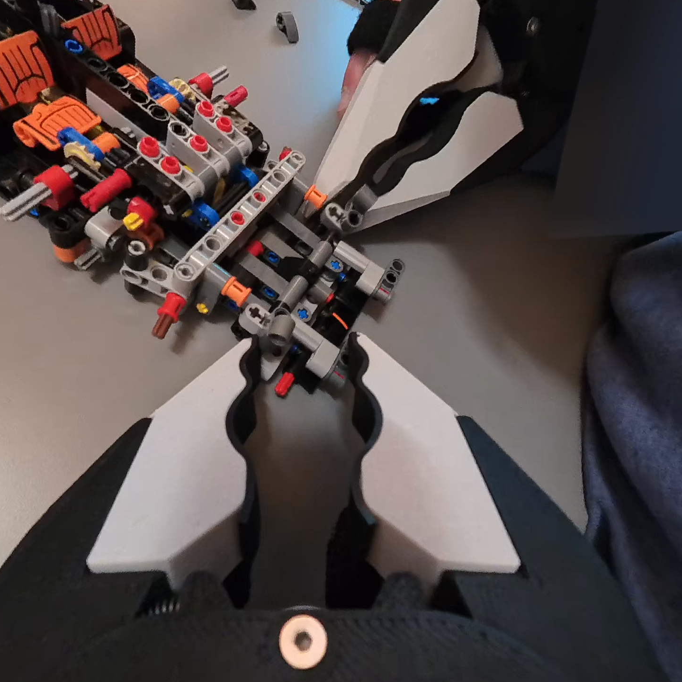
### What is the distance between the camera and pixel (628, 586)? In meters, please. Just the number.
0.197

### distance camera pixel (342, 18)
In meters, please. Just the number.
0.278

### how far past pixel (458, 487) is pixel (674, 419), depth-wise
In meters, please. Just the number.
0.131

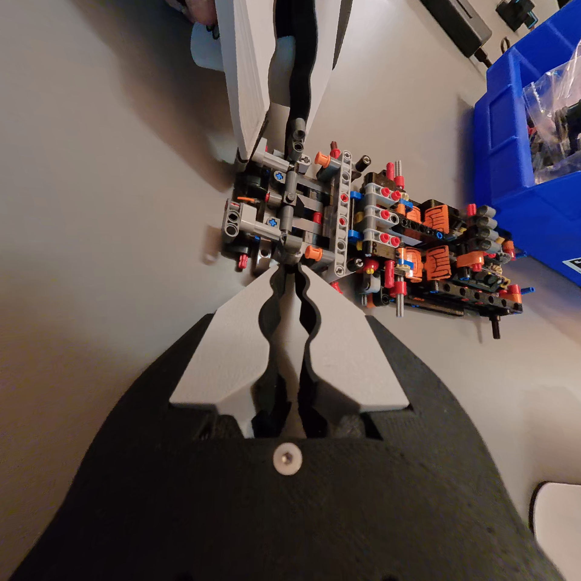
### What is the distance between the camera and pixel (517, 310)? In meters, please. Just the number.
0.196

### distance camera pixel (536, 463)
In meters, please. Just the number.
0.198

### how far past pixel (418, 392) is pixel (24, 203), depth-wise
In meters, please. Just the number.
0.048

